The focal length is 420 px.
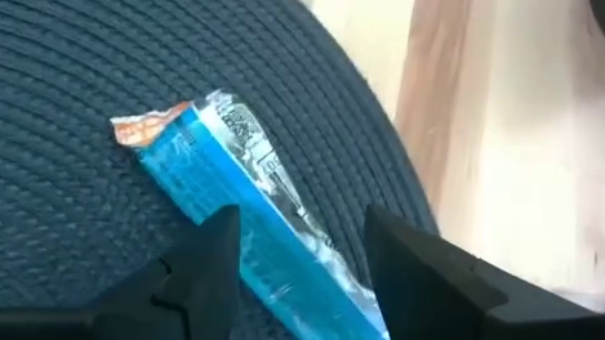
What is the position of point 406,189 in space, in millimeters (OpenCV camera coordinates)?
(39, 7, 162)

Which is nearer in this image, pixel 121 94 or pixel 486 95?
pixel 121 94

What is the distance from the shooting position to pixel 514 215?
184 mm

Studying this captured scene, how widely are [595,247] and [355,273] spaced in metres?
0.124

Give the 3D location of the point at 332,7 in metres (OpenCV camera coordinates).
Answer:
(0.011, -0.063, 0.161)

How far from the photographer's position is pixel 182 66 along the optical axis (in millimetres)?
132

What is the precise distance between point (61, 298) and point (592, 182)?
223 millimetres

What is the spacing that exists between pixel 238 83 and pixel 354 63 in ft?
0.154

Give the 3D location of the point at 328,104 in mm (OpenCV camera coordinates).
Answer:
(9, -24, 153)

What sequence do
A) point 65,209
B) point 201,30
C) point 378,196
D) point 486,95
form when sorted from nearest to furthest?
point 65,209, point 201,30, point 378,196, point 486,95

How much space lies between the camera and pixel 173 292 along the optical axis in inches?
2.41

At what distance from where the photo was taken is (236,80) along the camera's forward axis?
0.140 m

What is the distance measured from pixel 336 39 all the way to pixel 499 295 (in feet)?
0.384

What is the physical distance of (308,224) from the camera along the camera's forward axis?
0.427 ft

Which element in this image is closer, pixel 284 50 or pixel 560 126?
pixel 284 50

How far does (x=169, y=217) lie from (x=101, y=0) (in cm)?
7.1

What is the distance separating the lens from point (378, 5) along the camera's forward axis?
0.170m

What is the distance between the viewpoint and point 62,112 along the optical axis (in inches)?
4.59

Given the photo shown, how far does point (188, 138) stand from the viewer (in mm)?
115

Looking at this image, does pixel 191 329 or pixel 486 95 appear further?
pixel 486 95

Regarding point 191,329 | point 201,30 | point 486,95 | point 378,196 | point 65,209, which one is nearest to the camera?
point 191,329

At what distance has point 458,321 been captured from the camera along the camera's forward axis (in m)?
0.068

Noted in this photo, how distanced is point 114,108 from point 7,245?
0.157ft
